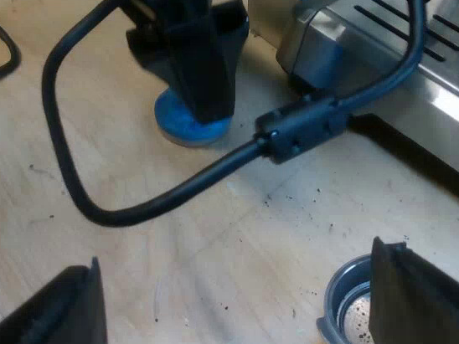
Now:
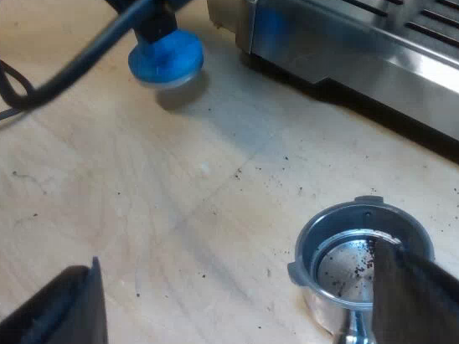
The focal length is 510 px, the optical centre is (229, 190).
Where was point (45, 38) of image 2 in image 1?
[71, 21]
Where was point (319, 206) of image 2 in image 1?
[349, 247]
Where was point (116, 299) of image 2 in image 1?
[132, 321]
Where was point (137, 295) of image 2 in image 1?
[156, 320]
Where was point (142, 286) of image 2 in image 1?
[161, 311]
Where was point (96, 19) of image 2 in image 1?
hidden
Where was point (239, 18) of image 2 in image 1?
[285, 35]
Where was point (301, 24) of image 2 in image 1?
[353, 54]
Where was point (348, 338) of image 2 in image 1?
out of view
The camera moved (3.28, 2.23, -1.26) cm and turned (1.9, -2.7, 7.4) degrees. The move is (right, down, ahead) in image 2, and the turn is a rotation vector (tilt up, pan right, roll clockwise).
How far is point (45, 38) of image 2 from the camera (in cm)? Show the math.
Same point in image 1: (71, 21)
Lens distortion: small
With the camera's turn undone = (71, 21) rotated by (-1.9, 2.7, -7.4) degrees = (80, 61)
Disparity in x = 80 - 45 = 35 px
Pixels from centre = 80 - 229 = -149 px
Depth = (focal length × move right - pixels from centre × move ahead) / disparity = (510 × 3.28 - (-149) × (-1.26)) / 35 = (1672.8 - 187.74) / 35 = 1485.06 / 35 = 42.4 cm
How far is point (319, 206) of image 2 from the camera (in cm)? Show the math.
Same point in image 1: (349, 247)
Lens distortion: small
With the camera's turn undone = (349, 247) rotated by (-1.9, 2.7, -7.4) degrees = (383, 247)
Disparity in x = 383 - 319 = 64 px
Pixels from centre = 383 - 229 = 154 px
Depth = (focal length × move right - pixels from centre × move ahead) / disparity = (510 × 3.28 - 154 × (-1.26)) / 64 = (1672.8 - (-194.04)) / 64 = 1866.84 / 64 = 29.2 cm
